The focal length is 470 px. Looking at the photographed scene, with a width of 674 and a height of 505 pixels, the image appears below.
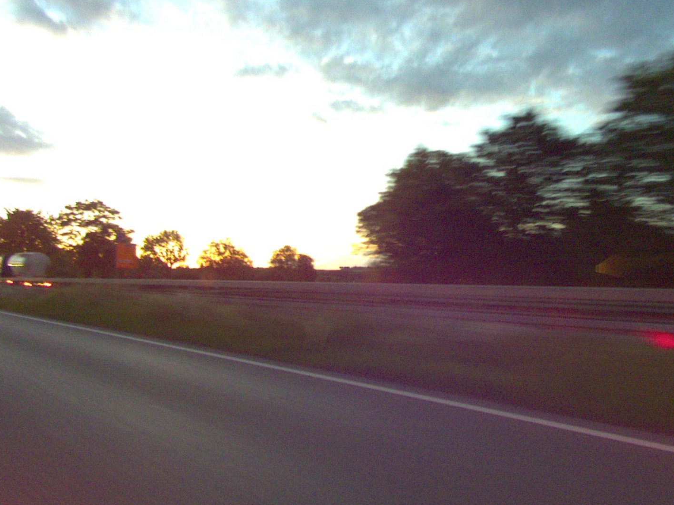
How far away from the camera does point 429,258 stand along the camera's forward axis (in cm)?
2429

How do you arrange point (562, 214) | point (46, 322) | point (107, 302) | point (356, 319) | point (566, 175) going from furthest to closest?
point (566, 175) > point (562, 214) > point (107, 302) > point (46, 322) > point (356, 319)

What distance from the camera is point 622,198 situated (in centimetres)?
1841

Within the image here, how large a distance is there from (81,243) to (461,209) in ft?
167

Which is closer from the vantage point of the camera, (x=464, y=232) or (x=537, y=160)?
(x=537, y=160)

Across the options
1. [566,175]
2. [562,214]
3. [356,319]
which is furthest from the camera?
[566,175]

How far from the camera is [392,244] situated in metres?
25.1

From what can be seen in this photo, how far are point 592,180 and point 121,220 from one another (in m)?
53.9

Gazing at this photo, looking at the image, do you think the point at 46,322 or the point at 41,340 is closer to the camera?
the point at 41,340

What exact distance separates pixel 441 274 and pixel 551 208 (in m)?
5.81

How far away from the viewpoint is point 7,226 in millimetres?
68555

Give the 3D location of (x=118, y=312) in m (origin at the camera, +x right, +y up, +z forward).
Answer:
(-6.32, -1.71, 13.97)

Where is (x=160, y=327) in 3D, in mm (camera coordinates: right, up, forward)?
(-4333, -1790, 11795)

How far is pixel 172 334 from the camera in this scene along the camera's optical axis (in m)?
10.5

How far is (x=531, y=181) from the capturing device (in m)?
20.5

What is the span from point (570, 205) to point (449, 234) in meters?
5.35

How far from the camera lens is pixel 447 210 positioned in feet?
70.4

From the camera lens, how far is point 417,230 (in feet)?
80.9

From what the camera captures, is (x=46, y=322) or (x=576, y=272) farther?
(x=576, y=272)

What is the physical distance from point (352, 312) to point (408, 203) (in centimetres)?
1375

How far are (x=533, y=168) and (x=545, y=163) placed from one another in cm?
102

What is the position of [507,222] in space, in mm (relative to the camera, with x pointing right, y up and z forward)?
(8499, 1437, 23297)

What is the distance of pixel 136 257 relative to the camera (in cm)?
4872
